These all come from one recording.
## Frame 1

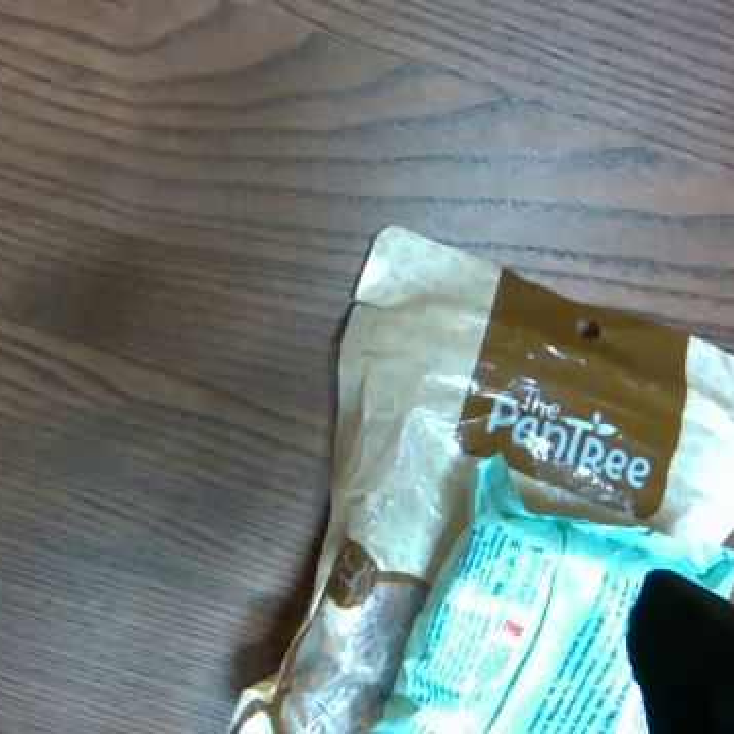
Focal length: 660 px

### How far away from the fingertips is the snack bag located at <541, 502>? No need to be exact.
13 centimeters

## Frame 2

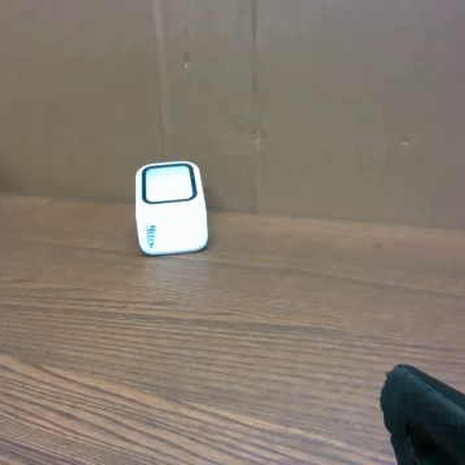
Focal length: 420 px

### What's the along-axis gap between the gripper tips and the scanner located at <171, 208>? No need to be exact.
42 centimeters

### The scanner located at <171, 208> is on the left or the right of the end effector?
Left

